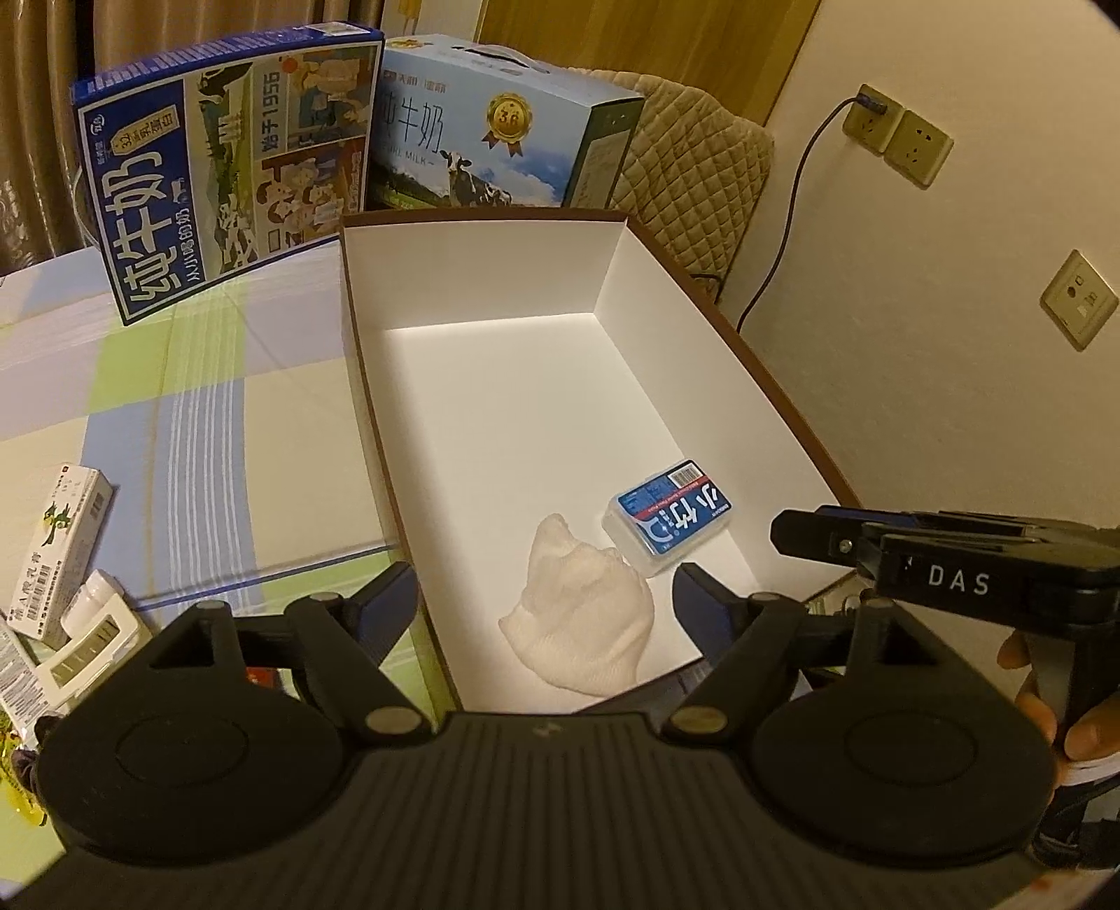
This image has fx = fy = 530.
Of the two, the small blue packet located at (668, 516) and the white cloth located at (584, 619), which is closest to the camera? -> The white cloth.
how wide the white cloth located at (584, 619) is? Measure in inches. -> ~3.0 inches.
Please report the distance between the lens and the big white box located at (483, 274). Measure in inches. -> ~16.4 inches.
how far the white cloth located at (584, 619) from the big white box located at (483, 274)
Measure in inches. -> ~11.3 inches.
